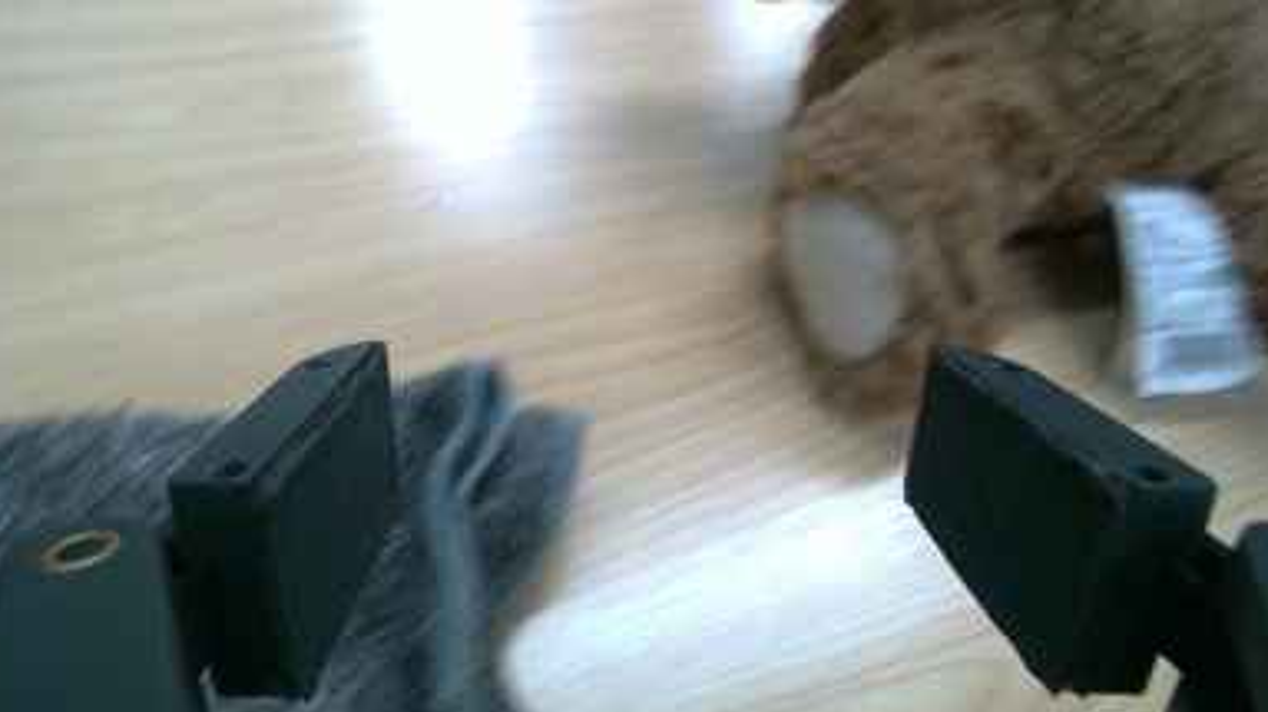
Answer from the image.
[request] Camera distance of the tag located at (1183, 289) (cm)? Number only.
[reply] 21.1
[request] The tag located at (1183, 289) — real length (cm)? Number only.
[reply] 6.4
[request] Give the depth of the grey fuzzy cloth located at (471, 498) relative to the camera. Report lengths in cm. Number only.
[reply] 17.4
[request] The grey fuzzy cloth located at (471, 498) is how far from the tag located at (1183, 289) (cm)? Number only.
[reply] 21.5
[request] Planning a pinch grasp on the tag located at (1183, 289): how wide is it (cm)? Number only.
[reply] 3.4
